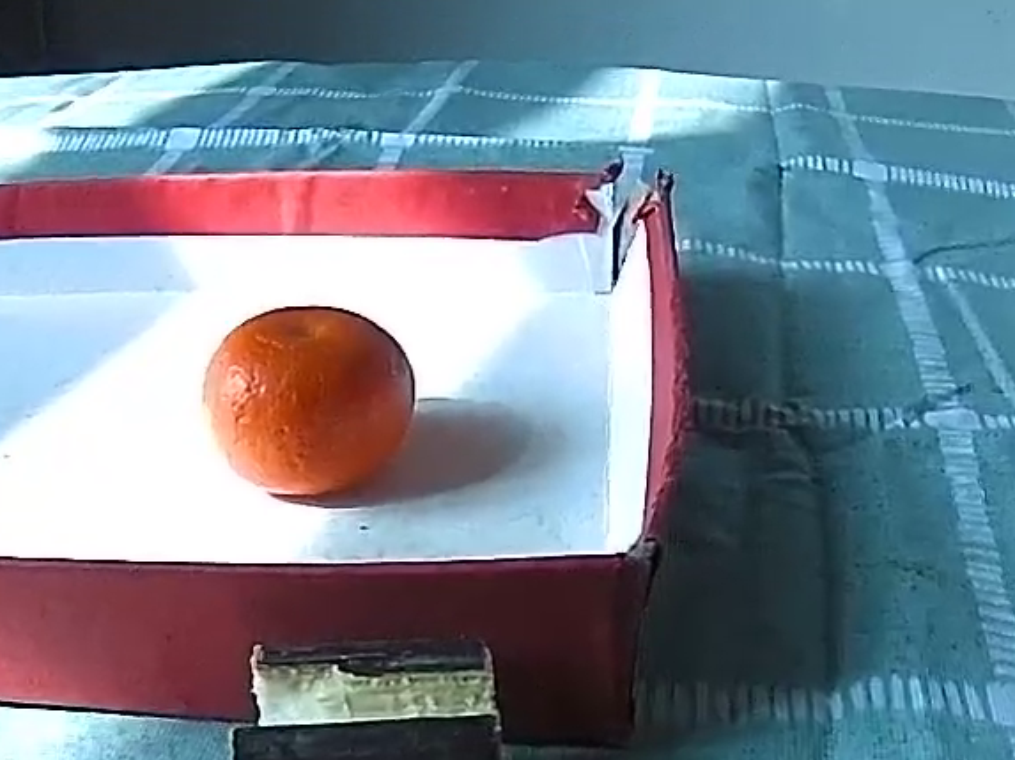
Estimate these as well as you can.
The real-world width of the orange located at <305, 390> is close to 4.2 centimeters.
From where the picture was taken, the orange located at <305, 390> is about 26.0 centimeters away.
